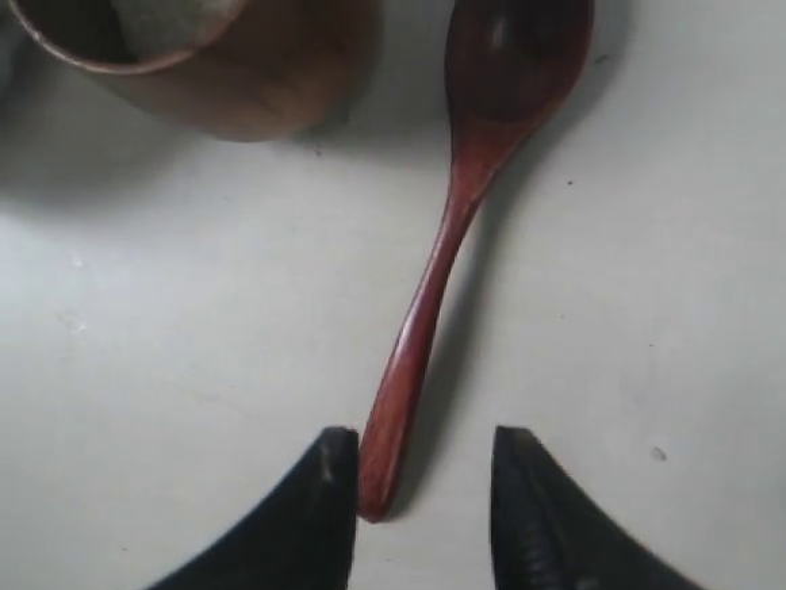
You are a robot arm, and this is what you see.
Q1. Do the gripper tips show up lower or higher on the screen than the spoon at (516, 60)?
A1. lower

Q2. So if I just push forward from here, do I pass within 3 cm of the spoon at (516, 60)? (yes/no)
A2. no

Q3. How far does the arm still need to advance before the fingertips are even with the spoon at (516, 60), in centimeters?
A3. 10 cm

